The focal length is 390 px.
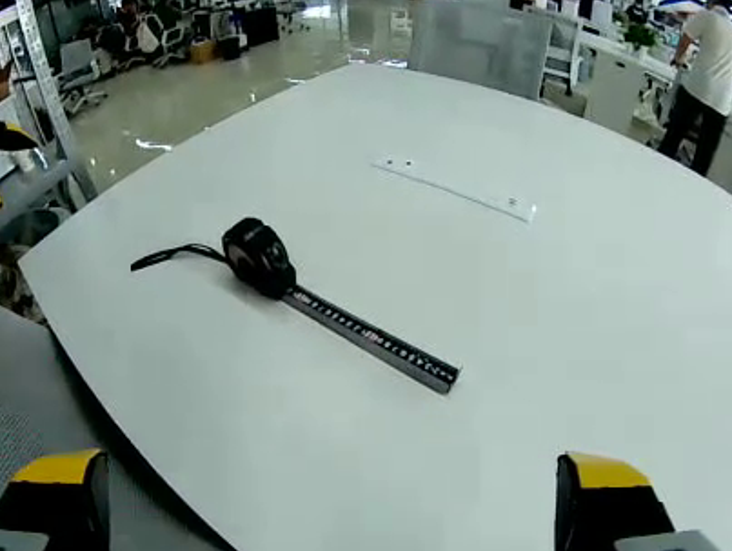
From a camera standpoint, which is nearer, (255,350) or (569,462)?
(569,462)

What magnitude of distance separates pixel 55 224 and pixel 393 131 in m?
1.449

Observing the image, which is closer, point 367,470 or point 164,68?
point 367,470

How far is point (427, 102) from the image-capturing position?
91.0 centimetres

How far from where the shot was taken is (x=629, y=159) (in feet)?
2.525

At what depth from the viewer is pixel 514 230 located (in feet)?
1.829

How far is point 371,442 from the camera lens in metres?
0.341

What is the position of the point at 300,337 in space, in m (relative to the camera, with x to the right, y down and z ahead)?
(-0.072, 0.069, 0.423)

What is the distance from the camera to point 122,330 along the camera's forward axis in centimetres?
42.2

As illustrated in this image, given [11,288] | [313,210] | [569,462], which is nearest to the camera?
[569,462]

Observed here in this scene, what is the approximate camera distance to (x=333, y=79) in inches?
41.40

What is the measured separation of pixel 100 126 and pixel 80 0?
3222mm

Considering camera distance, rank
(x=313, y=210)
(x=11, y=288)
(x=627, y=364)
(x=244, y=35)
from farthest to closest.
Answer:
(x=244, y=35), (x=11, y=288), (x=313, y=210), (x=627, y=364)

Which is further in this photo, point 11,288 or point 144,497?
point 11,288

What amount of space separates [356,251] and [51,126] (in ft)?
3.448

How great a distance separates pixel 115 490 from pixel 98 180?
2732 millimetres

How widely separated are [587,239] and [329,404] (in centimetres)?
47.2

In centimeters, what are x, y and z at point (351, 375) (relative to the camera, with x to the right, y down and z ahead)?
(-1.4, 10.4, 39.2)

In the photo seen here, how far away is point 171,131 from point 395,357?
3.046 metres

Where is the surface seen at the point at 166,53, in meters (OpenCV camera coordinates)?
(-2.619, -3.060, 4.113)

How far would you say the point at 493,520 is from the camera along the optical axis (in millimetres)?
285

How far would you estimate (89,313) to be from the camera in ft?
1.438

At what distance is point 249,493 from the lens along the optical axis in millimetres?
300
